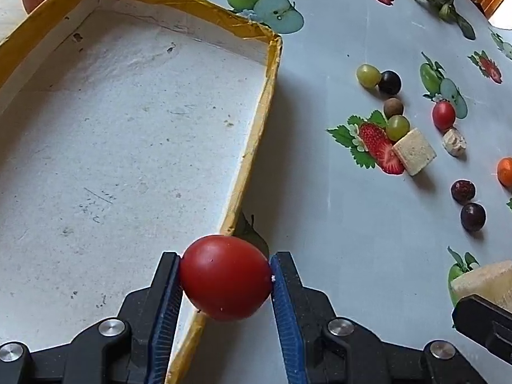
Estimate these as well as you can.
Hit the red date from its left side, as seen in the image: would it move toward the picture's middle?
no
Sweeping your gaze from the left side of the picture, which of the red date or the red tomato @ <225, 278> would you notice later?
the red date
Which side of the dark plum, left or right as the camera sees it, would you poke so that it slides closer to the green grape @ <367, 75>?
right
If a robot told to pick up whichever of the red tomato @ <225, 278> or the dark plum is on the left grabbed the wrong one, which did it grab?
the dark plum
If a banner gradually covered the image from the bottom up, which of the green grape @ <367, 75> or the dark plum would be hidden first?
the dark plum
